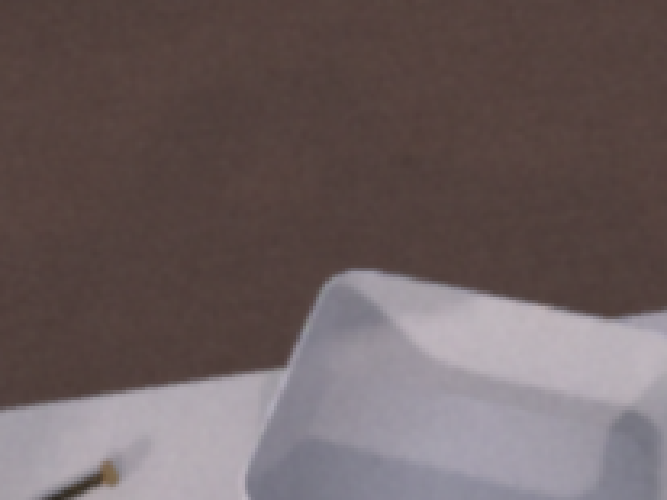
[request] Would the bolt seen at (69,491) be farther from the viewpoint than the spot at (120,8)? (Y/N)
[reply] N
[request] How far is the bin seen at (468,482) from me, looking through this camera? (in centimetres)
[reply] approx. 52.5 centimetres
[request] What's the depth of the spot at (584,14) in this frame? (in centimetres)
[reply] approx. 233.2 centimetres
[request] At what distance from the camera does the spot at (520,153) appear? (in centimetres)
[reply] approx. 196.6 centimetres
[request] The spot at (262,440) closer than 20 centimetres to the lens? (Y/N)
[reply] N
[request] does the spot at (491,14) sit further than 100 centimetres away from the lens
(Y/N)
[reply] Y
